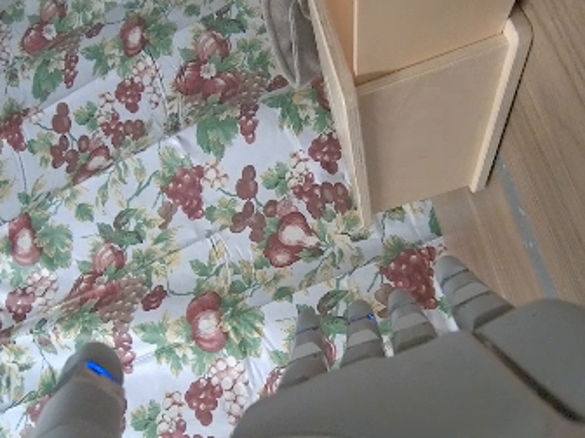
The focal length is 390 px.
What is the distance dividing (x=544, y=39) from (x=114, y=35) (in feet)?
2.724

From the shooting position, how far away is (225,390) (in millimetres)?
568

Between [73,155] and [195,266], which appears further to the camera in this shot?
[73,155]

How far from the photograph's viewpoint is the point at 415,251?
57.7 cm

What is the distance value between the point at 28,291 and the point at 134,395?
1.004 ft

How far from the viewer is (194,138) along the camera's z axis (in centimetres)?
71.4

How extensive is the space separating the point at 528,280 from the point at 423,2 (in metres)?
0.222

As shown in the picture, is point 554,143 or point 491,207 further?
point 491,207

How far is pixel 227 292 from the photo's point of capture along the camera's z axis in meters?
0.606

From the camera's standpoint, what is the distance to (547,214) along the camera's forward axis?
25.9 cm

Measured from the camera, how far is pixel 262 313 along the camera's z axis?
56.5 cm

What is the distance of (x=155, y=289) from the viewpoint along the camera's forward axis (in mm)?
641

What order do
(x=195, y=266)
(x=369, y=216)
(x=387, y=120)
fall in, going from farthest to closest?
(x=195, y=266) > (x=369, y=216) > (x=387, y=120)

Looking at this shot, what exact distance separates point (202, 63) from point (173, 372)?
1.754ft

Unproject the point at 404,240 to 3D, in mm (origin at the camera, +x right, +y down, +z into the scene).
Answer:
(173, 33, 593)

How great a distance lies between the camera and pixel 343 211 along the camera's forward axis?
25.04 inches

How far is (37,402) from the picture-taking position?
2.033ft

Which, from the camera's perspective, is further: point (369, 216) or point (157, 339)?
point (157, 339)

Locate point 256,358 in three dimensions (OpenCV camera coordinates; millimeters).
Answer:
(-53, 194, 562)

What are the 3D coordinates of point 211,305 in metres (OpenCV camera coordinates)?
(-0.126, 0.125, 0.594)

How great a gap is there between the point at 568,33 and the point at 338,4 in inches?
5.50

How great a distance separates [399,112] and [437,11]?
0.192 feet

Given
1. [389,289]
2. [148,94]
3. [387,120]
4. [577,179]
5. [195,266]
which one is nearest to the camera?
[577,179]
